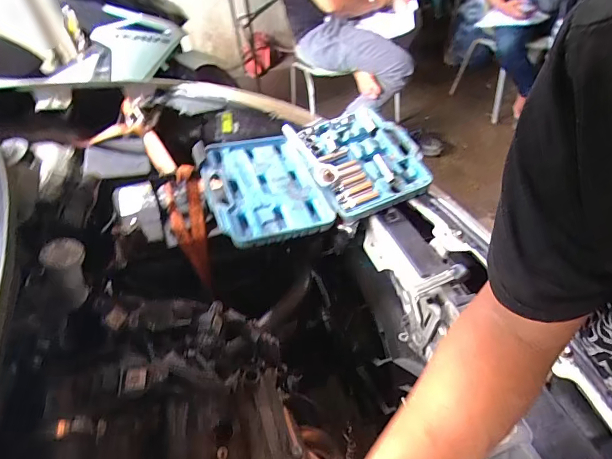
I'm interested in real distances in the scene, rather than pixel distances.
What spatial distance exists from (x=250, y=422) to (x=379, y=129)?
572 millimetres

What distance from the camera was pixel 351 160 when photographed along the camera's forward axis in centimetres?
74.3

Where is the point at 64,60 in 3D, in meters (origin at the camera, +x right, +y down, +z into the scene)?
(-1.342, -0.937, 2.198)

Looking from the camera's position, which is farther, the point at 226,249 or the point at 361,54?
the point at 361,54

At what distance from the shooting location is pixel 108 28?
1.497 metres

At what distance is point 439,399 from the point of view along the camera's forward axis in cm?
33.9

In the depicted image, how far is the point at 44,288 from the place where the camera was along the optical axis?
57.6 centimetres

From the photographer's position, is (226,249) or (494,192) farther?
(494,192)

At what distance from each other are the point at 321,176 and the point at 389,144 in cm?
15.7

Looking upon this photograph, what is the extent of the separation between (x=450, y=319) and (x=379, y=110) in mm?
1650

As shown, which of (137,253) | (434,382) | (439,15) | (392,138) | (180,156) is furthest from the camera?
(439,15)

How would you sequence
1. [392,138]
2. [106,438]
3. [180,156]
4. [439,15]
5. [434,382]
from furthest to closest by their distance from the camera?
1. [439,15]
2. [180,156]
3. [392,138]
4. [106,438]
5. [434,382]

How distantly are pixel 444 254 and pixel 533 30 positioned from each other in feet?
7.245

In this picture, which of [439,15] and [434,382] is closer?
[434,382]

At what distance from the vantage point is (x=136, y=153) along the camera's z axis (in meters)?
0.838

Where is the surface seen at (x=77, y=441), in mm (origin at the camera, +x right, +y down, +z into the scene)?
(-239, 222, 414)

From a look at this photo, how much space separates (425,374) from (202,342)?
0.281m

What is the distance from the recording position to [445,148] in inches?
85.53

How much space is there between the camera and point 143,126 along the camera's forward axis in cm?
80.9

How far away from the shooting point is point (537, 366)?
346 millimetres

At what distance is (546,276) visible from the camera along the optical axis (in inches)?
11.64

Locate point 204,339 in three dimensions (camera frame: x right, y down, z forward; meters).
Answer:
(-0.130, 0.141, 0.507)

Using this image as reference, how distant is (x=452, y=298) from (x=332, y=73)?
186.6 centimetres
